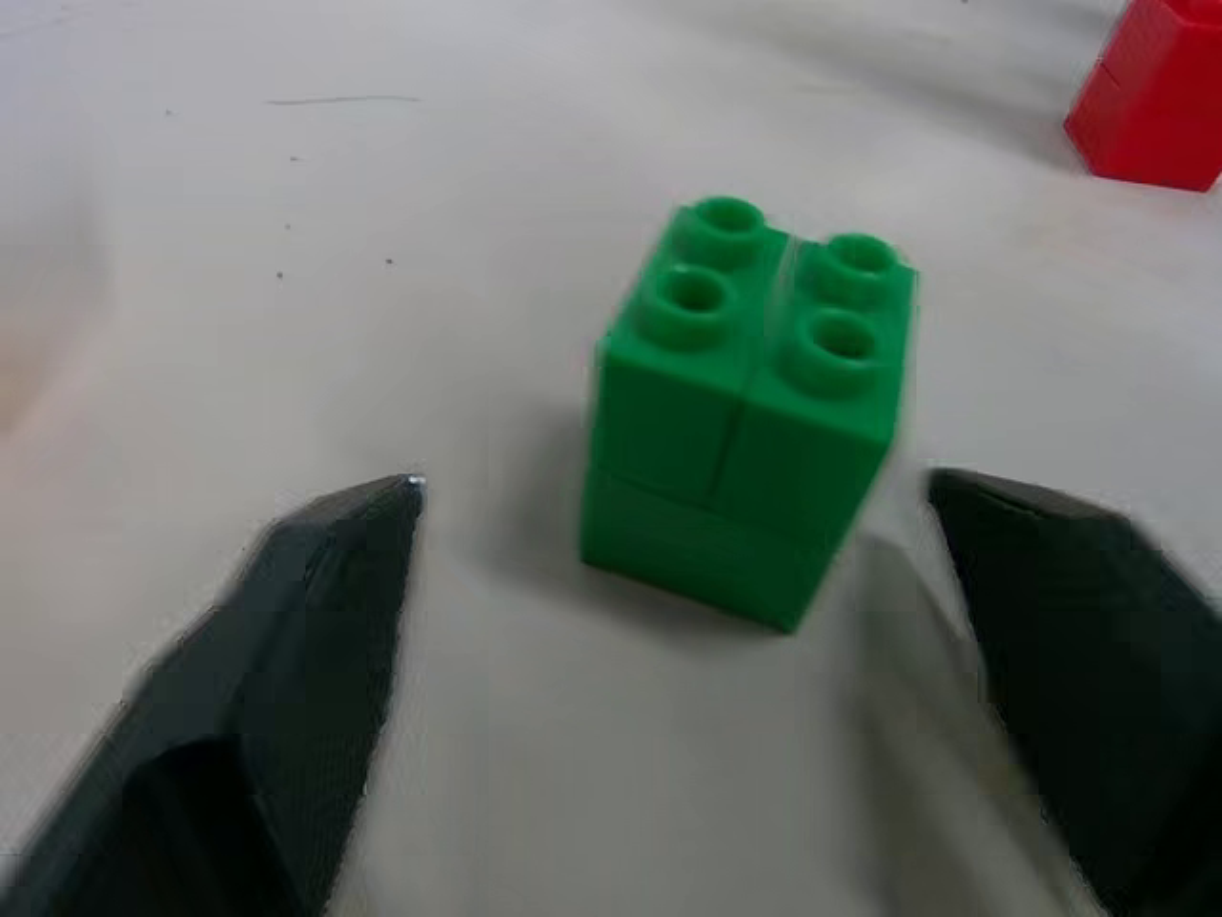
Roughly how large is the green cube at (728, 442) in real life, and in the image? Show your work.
Real size ≈ 5.0 cm
Edge pixels: (674, 593), (801, 239)
Size in the image = √((801 - 674)² + (593 - 239)²) = 376 px
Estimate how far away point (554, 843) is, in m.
0.087
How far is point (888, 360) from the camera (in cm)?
8.6
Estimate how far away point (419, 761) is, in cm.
9.1
